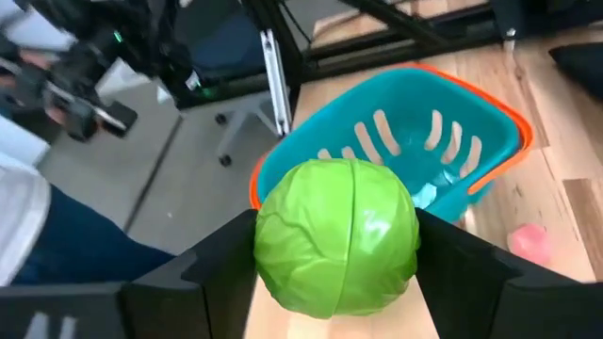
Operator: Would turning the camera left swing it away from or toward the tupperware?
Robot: away from
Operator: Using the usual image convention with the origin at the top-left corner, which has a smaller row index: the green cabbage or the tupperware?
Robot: the tupperware
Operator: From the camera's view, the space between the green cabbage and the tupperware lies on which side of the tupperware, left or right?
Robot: left
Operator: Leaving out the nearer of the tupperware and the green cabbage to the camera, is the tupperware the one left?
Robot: yes
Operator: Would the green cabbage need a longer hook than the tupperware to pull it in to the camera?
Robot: no
